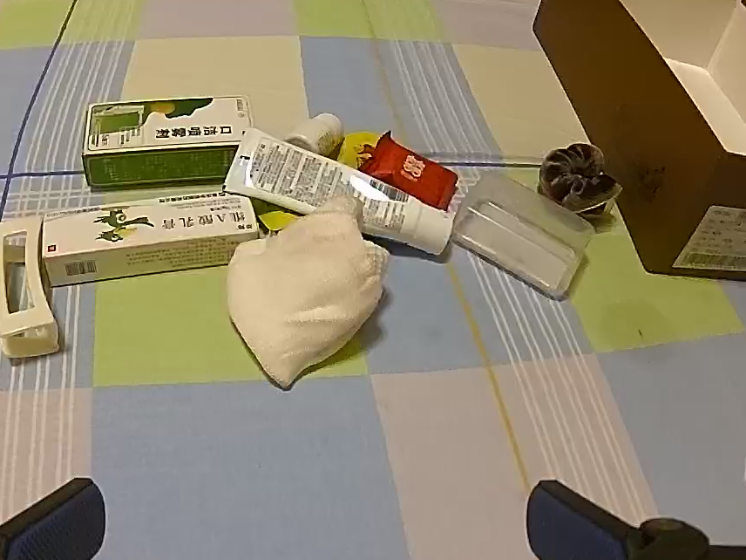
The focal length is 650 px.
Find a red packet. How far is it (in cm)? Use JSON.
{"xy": [411, 172], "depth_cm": 42.6}
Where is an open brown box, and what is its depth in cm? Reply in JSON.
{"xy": [664, 141], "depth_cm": 39.7}
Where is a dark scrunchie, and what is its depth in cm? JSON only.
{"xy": [577, 180], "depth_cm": 43.2}
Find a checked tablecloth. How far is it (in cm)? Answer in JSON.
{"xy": [246, 455], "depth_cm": 31.8}
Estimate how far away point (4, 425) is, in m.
0.309
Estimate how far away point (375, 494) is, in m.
0.313
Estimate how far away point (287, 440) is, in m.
0.326
